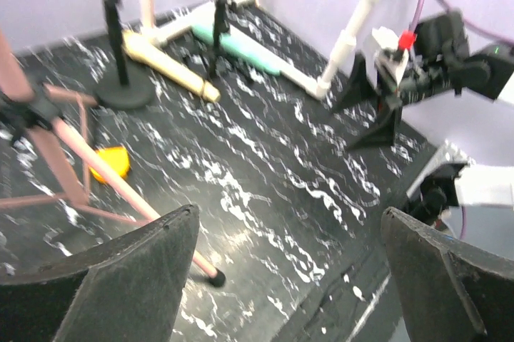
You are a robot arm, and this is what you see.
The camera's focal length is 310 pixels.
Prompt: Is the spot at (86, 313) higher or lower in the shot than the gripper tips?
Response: lower

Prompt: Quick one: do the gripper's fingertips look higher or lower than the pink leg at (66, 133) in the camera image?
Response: lower

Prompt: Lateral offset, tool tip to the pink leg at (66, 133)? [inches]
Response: left by 8 inches

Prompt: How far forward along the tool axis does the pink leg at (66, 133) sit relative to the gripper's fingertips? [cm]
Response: approximately 13 centimetres

